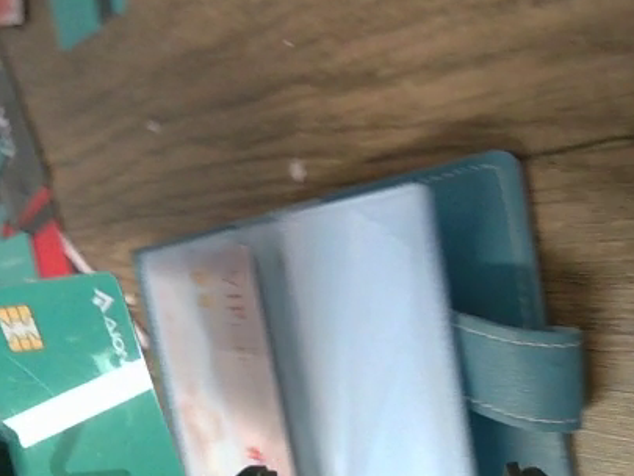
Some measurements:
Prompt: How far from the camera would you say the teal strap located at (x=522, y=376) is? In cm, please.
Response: 12.6

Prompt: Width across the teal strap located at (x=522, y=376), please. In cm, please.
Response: 2.5

